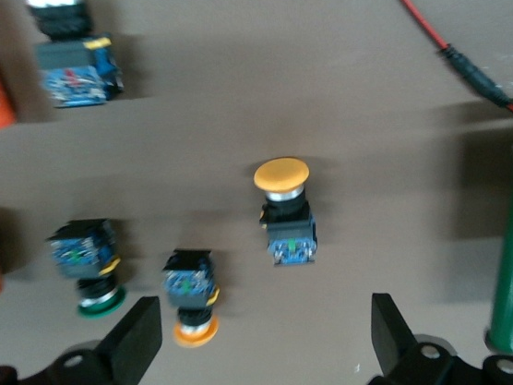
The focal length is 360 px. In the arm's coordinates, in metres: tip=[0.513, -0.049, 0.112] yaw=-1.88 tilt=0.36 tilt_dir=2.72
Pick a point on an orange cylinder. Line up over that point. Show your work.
Orange cylinder: at (4, 114)
Going straight down, the gripper lands at: (280, 198)
Error right in the picture ≈ -0.184 m
Error up in the picture ≈ 0.061 m
Picture right, in the arm's axes = (cos(yaw), sin(yaw)) = (cos(-1.88), sin(-1.88)) = (-0.304, -0.953)
Picture up, in the arm's axes = (-sin(yaw), cos(yaw)) = (0.953, -0.304)
Move = error right × picture right + error up × picture up = -0.184 × (-0.304, -0.953) + 0.061 × (0.953, -0.304) = (0.114, 0.157) m
Target = tip + move = (0.513, -0.049) + (0.114, 0.157) = (0.627, 0.108) m
Distance to move = √(0.114² + 0.157²) = 0.194 m
Lined up before the move (within 0.02 m)? 0.194 ≥ 0.02, so no
